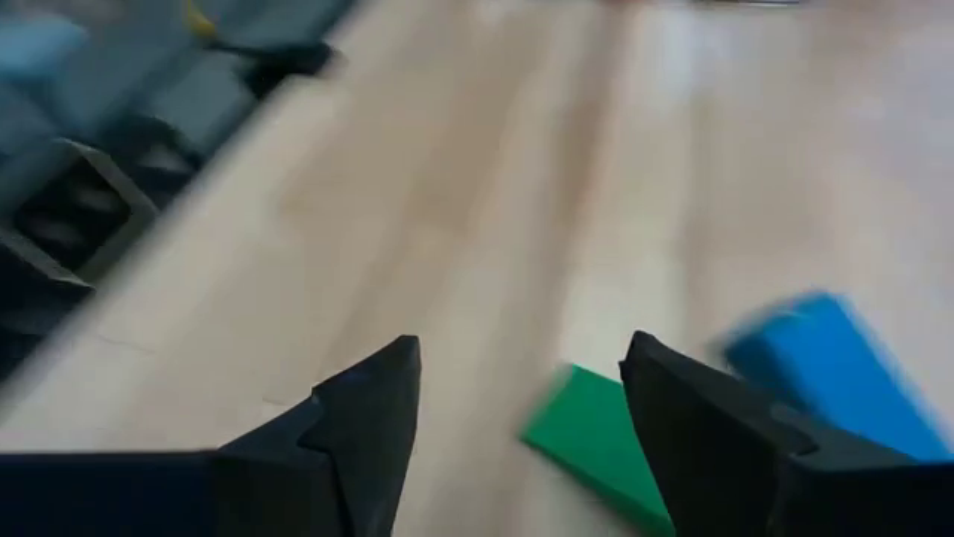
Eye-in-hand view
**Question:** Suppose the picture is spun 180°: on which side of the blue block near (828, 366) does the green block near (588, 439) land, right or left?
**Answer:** right

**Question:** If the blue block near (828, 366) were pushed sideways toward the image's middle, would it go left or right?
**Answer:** left

